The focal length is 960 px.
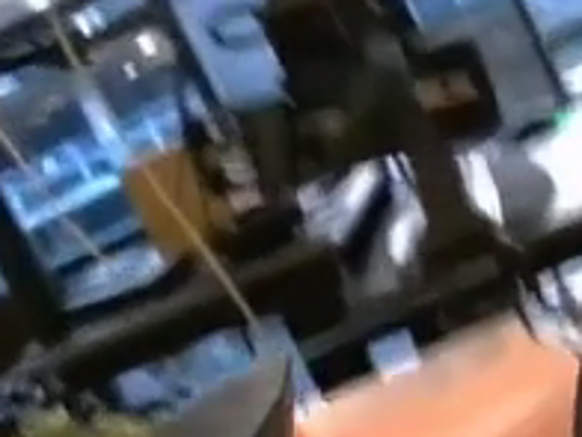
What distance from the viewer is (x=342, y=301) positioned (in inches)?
45.00

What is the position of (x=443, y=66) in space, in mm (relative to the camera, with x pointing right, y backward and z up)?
(96, -597, 94)

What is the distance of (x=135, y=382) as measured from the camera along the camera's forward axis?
121.7 cm

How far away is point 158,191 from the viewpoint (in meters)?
1.292

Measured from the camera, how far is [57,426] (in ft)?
1.830

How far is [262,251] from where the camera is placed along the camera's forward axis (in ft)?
3.930

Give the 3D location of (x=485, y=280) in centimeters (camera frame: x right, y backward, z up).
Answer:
(15.5, -75.1, -4.9)

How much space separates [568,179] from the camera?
1.268m

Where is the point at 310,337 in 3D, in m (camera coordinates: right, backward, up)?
(0.025, -1.158, -0.143)

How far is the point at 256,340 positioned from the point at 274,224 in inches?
5.67

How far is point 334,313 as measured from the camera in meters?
1.148

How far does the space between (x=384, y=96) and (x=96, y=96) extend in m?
2.095

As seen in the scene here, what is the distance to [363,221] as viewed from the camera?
1.170 meters

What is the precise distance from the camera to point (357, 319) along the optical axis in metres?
1.110
